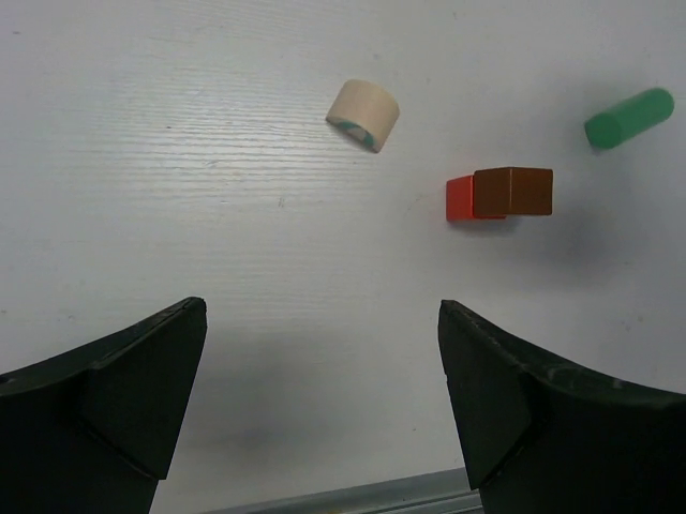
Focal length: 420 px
* **max dimension of the brown block seen at (x=520, y=192):** 48 mm
* **the brown block seen at (x=520, y=192) grip opening:** 29 mm
* **the green cylinder seen at (x=646, y=109) vs the brown block seen at (x=520, y=192) closest:** the brown block
